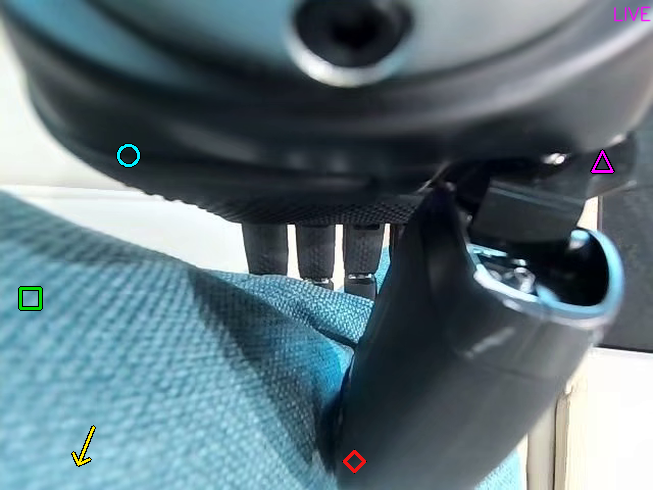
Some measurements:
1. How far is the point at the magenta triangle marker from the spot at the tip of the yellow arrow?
Approximately 10.5 centimeters.
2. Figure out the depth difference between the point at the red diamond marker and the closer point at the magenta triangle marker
Approximately 2.3 centimeters.
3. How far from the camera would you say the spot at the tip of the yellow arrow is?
Approximately 4.4 centimeters.
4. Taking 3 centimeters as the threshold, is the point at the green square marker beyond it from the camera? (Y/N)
Y.
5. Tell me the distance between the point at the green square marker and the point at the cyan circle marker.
Approximately 3.1 centimeters.
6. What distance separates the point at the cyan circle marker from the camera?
Approximately 6.2 centimeters.
